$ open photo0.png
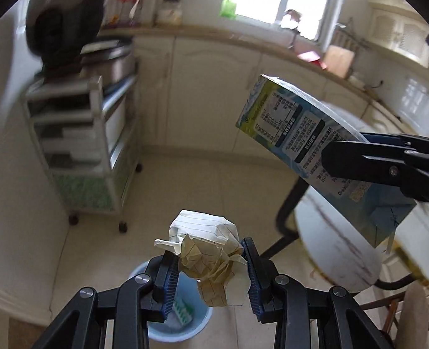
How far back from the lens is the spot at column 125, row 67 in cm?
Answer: Approx. 51.3 centimeters
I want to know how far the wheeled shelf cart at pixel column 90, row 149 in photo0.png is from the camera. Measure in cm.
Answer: Approx. 53.3 centimeters
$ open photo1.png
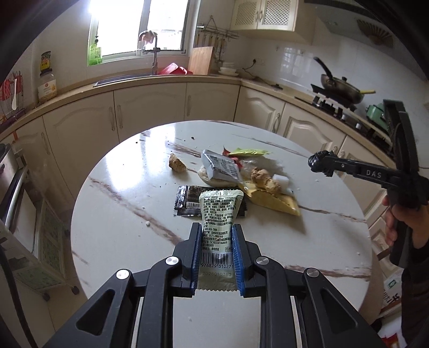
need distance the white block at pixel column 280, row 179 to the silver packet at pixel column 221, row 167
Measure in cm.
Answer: Approx. 9.2 centimeters
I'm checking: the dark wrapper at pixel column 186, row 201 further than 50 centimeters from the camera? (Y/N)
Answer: N
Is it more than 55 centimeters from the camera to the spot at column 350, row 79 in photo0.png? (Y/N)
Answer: Y
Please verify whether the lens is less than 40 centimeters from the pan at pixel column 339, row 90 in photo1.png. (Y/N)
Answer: N
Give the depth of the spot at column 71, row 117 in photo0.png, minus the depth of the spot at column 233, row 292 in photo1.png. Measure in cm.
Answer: 29.1 centimeters
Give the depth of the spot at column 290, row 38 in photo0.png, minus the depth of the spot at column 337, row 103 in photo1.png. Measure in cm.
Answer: 45.3 centimeters
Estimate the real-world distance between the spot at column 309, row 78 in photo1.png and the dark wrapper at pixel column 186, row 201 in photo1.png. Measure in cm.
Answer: Approx. 145.7 centimeters
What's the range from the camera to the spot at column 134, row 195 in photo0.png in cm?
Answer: Approx. 96.1 centimeters
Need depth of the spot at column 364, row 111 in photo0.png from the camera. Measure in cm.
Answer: Approx. 100.1 centimeters
